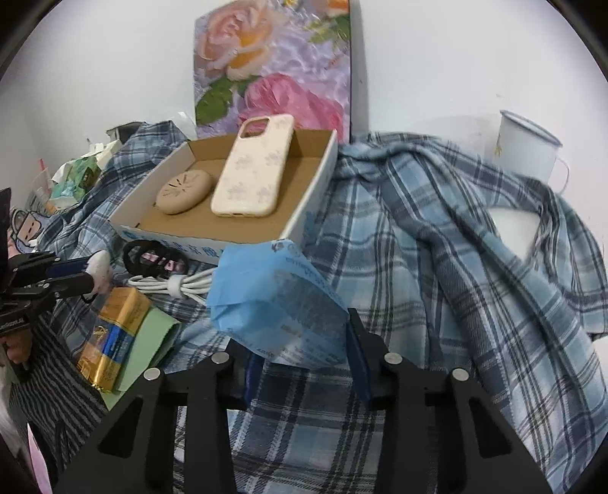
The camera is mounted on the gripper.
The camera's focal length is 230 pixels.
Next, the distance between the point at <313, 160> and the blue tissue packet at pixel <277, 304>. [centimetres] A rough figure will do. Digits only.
25
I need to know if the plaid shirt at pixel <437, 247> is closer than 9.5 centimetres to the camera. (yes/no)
no
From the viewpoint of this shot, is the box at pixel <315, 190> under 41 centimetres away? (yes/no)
yes
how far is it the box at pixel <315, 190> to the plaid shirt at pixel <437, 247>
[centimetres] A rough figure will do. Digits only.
10
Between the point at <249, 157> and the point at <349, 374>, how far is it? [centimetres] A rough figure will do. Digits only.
23
